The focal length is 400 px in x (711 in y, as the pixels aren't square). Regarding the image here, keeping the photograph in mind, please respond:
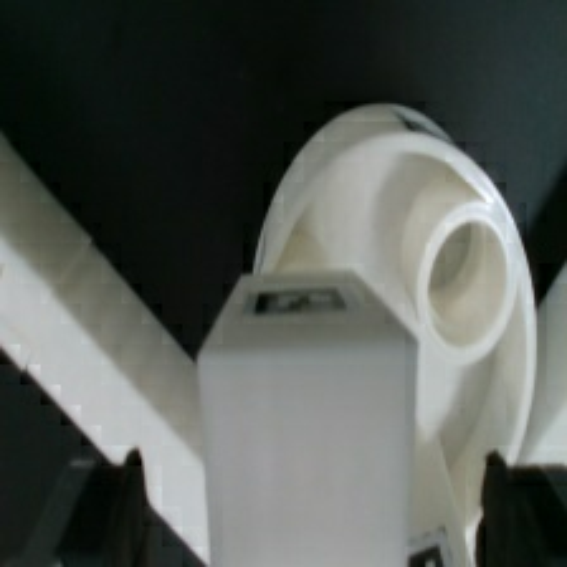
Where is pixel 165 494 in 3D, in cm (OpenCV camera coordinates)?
(-4.6, 4.5, 15.0)

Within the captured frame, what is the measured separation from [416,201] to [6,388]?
17.8 cm

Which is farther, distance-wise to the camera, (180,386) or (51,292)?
(180,386)

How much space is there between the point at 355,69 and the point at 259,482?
106 millimetres

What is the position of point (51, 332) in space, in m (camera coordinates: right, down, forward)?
(-0.080, 0.010, 0.136)

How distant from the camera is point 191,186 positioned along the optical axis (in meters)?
0.157

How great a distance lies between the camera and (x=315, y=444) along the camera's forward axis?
0.216 ft

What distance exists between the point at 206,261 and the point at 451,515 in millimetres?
104

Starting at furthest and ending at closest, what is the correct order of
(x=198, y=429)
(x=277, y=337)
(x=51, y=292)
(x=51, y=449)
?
(x=51, y=449), (x=198, y=429), (x=51, y=292), (x=277, y=337)

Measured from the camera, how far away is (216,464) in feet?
0.217

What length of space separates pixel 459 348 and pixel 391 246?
0.106ft

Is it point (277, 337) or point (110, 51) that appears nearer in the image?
point (277, 337)

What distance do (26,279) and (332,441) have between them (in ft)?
0.380

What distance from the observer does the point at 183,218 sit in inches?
6.27

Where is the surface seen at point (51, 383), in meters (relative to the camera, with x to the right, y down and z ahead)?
(-0.082, 0.021, 0.140)

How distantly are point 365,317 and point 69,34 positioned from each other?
130mm

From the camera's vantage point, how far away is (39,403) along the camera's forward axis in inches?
6.97

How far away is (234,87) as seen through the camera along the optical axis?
0.149 metres

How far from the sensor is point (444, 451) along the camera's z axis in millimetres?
166

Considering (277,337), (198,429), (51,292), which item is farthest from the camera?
(198,429)

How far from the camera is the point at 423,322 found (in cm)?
13.7

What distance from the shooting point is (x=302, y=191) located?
13.1cm

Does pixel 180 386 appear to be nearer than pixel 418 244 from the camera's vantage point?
No
